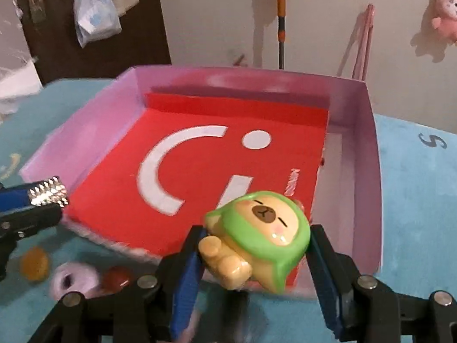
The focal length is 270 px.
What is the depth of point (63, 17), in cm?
66.9
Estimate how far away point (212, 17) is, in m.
1.188
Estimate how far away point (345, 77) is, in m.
1.206
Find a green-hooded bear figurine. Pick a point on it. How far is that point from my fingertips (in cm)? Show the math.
Where the fingertips would meet: pixel (257, 237), depth ~ 12.9 cm
Green-hooded bear figurine: pixel (260, 232), depth ~ 9.9 cm
Ahead = object depth - fingertip depth = 9.9 - 12.9 = -3.0 cm
Right of the fingertips ~ 0.1 cm
Down from the fingertips ~ -1.1 cm
Total distance = sqrt(ahead**2 + right**2 + down**2) = sqrt((-3.0)**2 + 0.1**2 + (-1.1)**2) = 3.2 cm
